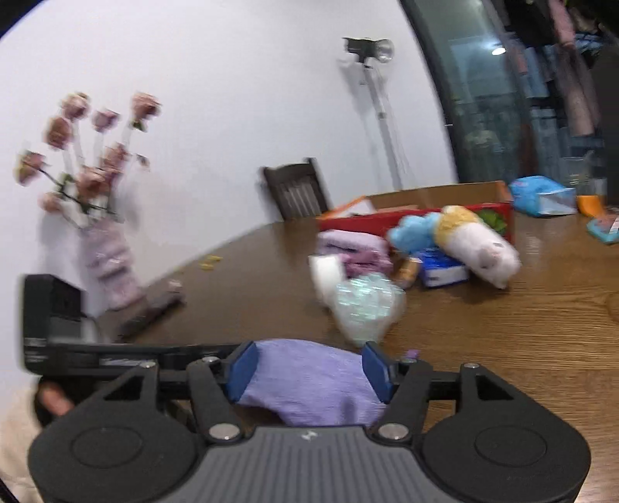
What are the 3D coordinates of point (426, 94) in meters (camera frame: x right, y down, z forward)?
(0.784, -1.258, 1.544)

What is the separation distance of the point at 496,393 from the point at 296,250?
58.5cm

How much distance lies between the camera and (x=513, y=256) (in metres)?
0.241

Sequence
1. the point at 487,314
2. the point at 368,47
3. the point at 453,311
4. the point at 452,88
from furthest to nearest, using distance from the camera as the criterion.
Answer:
the point at 452,88 > the point at 368,47 > the point at 453,311 > the point at 487,314

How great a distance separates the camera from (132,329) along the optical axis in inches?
17.68

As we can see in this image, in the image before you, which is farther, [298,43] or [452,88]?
[452,88]

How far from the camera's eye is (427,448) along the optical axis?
4.8 cm

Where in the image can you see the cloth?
(309, 382)

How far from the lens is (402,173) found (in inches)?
73.76

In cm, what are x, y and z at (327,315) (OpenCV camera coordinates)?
(2.0, 4.1, 32.6)

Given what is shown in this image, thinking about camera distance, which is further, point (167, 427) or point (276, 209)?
point (276, 209)

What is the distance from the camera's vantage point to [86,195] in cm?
44.5

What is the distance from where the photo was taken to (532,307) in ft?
0.709

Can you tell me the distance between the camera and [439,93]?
1.530 metres

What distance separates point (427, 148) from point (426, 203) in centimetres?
146.9

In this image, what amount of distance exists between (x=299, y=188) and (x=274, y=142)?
0.820 feet

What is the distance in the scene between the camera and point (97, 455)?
0.121ft

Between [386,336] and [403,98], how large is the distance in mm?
1968
